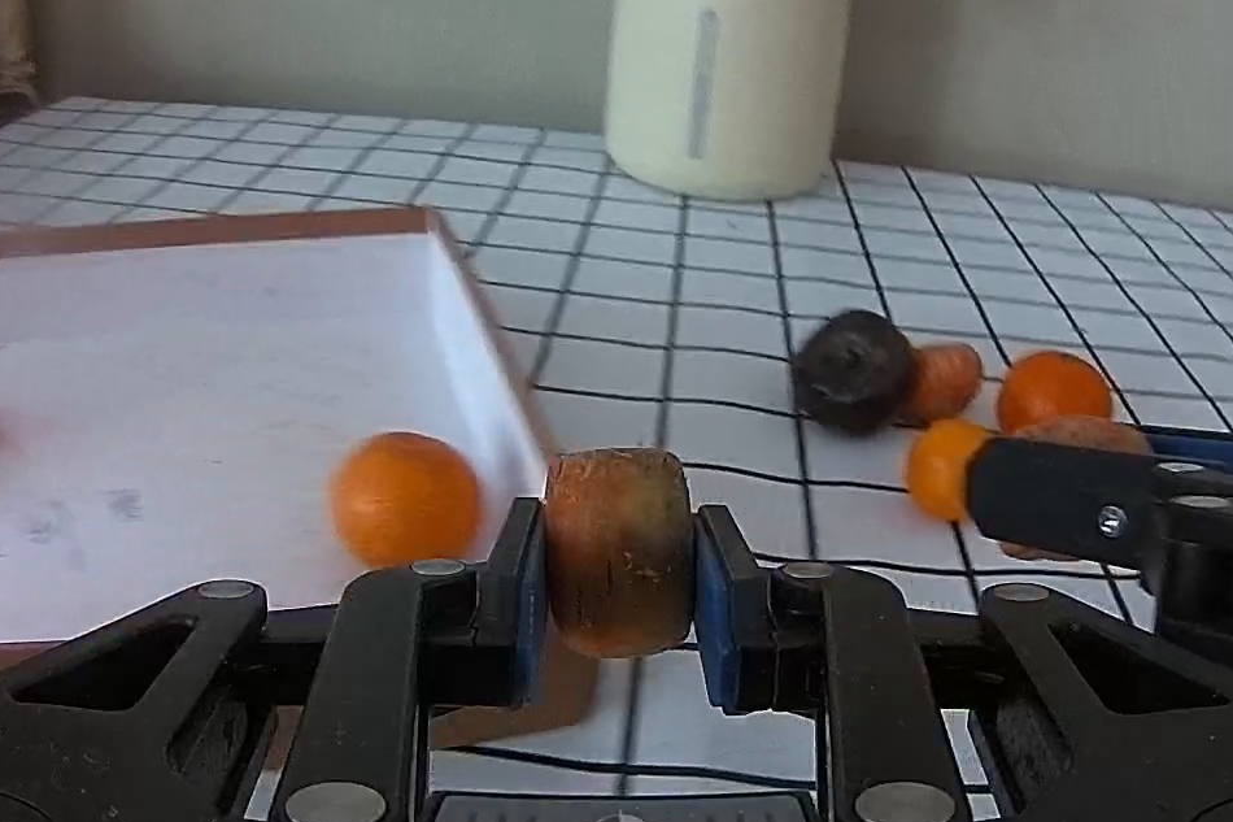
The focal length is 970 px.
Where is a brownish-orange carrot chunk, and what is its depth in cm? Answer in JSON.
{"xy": [618, 551], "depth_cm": 13.3}
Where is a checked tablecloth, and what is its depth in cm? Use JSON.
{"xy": [1205, 305], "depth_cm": 45.7}
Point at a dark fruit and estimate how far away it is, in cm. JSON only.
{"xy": [853, 386], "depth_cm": 31.9}
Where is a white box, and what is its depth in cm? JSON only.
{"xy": [480, 318], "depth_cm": 29.6}
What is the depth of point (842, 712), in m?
0.073
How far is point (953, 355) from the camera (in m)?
0.333
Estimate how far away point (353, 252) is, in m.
0.356
